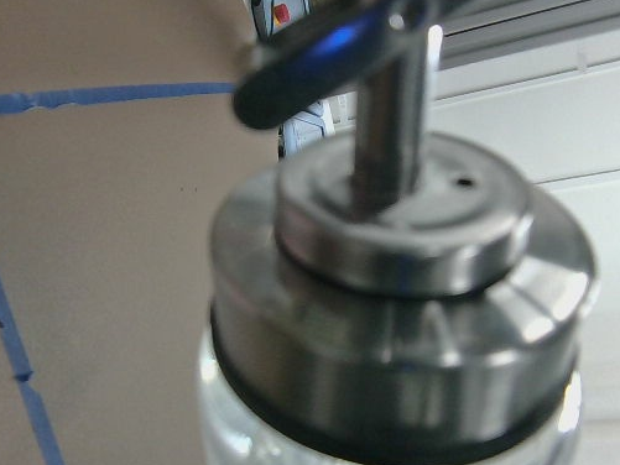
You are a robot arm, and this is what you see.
The point at (x=22, y=256) nearer to the lens than the point at (x=558, y=312)? Answer: No
Looking at this photo, would you say the point at (x=194, y=236) is nearer to the camera than the point at (x=386, y=226)? Answer: No
Range to the point at (x=136, y=322)? Use inches. Answer: Approx. 14 inches
Tell me how far it is between the point at (x=0, y=362) and the point at (x=136, y=322). Use inches. Answer: Approx. 4 inches
Give me the range from the camera to the point at (x=0, y=362). Use inches. Answer: Approx. 10 inches
For this image, determine the depth of the point at (x=253, y=26). Use inches. Answer: Approx. 24 inches
